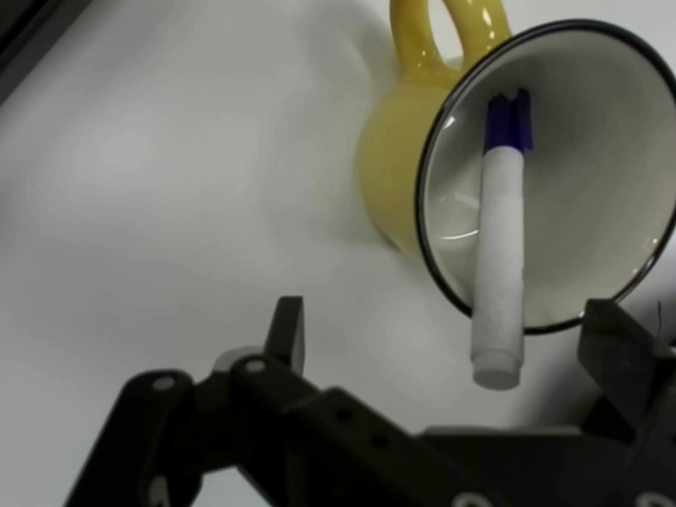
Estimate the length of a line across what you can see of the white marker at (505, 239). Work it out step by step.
Physical span ≈ 1.4 cm
Endpoints: (478, 238), (524, 240)
Apparent span = sqrt((524 - 478)^2 + (240 - 238)^2) = 46 px
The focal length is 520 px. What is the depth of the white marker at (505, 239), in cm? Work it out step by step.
Depth = focal length * physical span / apparent span = 520 * 1.4 / 46 = 15.8 cm
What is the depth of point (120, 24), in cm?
19.5
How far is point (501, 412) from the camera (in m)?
0.292
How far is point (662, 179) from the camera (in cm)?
16.7
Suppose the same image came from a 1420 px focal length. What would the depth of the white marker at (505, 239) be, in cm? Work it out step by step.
Depth = focal length * physical span / apparent span = 1420 * 1.4 / 46 = 43.2 cm
